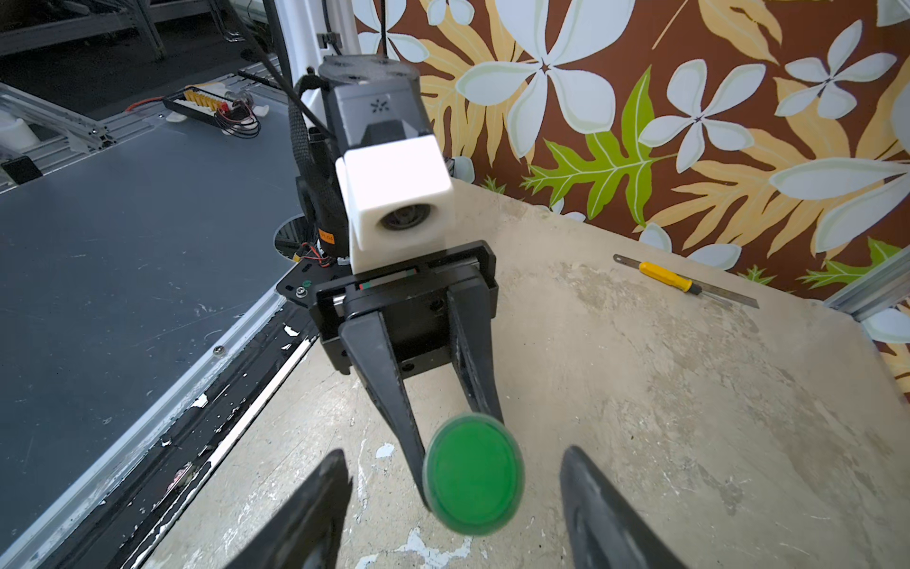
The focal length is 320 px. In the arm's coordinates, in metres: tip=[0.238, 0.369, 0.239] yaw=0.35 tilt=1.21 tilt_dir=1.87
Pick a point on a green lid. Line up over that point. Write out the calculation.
Green lid: pixel (472, 463)
Where the gripper would land: (450, 475)
Offset right in the image ≈ 0.007 m
Offset up in the image ≈ 0.003 m
Image right, in the arm's axes = (cos(yaw), sin(yaw)) = (cos(0.35), sin(0.35)) = (0.939, 0.343)
Image up, in the arm's axes = (-sin(yaw), cos(yaw)) = (-0.343, 0.939)
Move = offset right × image right + offset up × image up = 0.007 × (0.939, 0.343) + 0.003 × (-0.343, 0.939) = (0.006, 0.005) m
New position = tip + move = (0.238, 0.369) + (0.006, 0.005) = (0.244, 0.374) m
Length of the move = √(0.006² + 0.005²) = 0.008 m
Lined up before the move (within 0.02 m)? 0.008 < 0.02, so yes
